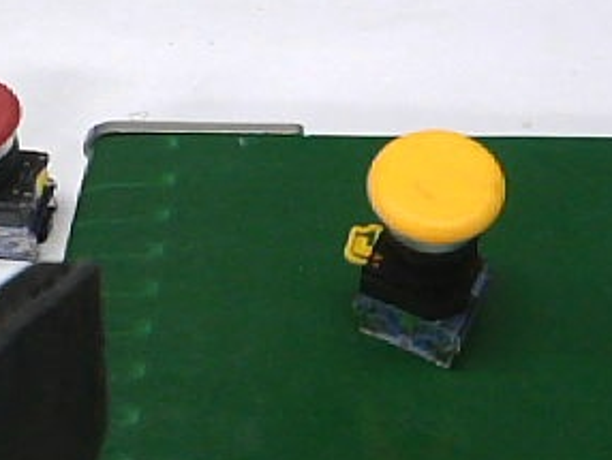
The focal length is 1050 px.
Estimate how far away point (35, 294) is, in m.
0.096
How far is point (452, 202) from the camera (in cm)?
28.9
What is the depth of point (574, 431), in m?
0.320
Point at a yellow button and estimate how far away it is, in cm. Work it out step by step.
Location: (435, 182)
Opposite edges: (369, 188), (503, 188)
Span in the image = 503 - 369 = 134 px
Actual span ≈ 3.8 cm
Depth = focal length * actual span / span in the image = 1050 * 3.8 / 134 = 29.8 cm
